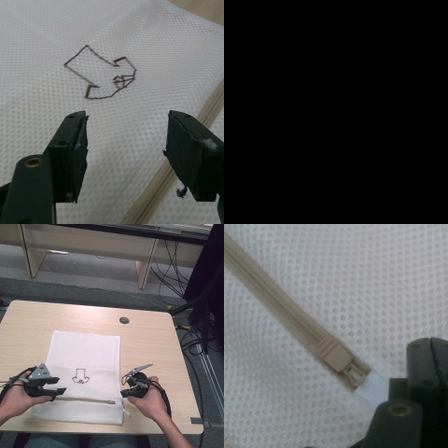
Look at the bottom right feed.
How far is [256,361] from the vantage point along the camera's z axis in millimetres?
162

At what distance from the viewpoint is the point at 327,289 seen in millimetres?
158

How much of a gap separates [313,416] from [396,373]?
0.146ft

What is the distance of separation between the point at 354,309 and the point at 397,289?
0.079 ft

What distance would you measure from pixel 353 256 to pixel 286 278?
0.038 meters

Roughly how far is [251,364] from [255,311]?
2.8 centimetres

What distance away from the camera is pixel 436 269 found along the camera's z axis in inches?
5.49

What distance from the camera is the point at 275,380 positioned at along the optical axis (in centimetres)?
15.6

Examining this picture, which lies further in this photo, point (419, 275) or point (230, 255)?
point (230, 255)

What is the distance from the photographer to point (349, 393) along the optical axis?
0.463 feet

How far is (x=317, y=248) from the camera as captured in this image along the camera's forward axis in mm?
167

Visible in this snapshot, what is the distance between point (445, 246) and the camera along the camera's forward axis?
14.0 cm

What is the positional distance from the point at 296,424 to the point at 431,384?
0.293ft

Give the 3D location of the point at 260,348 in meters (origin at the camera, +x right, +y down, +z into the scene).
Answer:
(-0.037, 0.006, 0.161)

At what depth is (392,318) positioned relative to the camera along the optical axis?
14.3 centimetres

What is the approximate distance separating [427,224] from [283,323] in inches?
3.58

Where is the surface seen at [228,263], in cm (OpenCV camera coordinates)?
(-5.9, -4.1, 18.4)

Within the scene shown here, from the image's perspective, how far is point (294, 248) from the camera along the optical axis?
6.73 inches

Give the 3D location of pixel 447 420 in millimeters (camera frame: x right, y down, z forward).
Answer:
(28, 21, 69)

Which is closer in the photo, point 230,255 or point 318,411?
point 318,411
